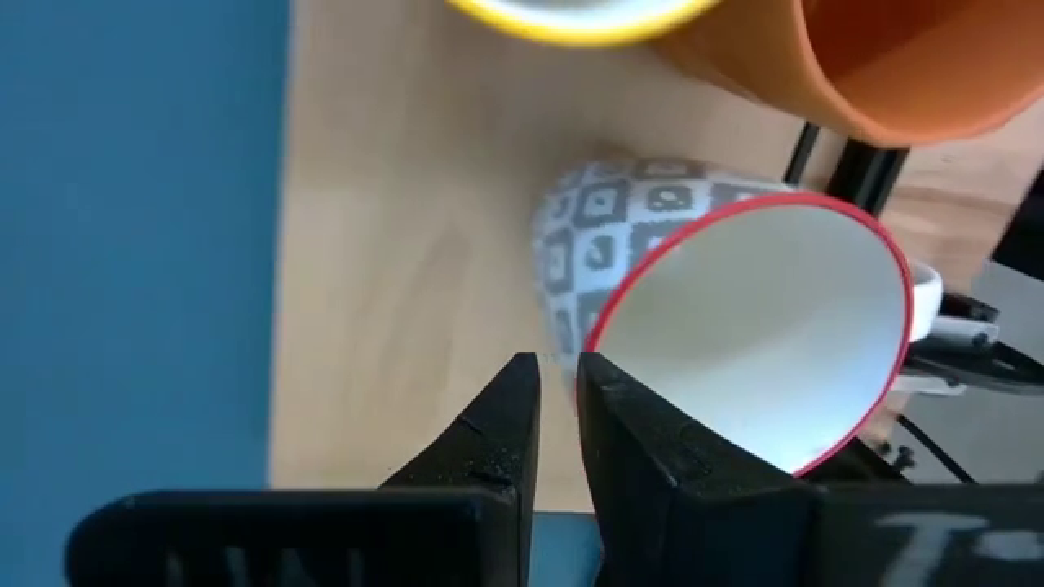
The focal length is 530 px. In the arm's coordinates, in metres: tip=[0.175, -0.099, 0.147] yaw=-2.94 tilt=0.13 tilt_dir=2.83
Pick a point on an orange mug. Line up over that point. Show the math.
Orange mug: at (898, 66)
Where the gripper would land: (516, 218)
Gap right in the picture ≈ 0.103 m
Gap up in the picture ≈ 0.061 m
Picture right, in the arm's axes = (cos(yaw), sin(yaw)) = (cos(-2.94), sin(-2.94)) = (-0.980, -0.200)
Picture up, in the arm's axes = (-sin(yaw), cos(yaw)) = (0.200, -0.980)
Move = gap right * picture right + gap up * picture up = 0.103 * (-0.980, -0.200) + 0.061 * (0.200, -0.980) = (-0.089, -0.080) m
Target = tip + move = (0.175, -0.099) + (-0.089, -0.080) = (0.086, -0.179) m
Length of the move = sqrt((-0.089)^2 + (-0.080)^2) = 0.120 m
Lined up before moving (within 0.02 m)? 0.120 >= 0.02, so no
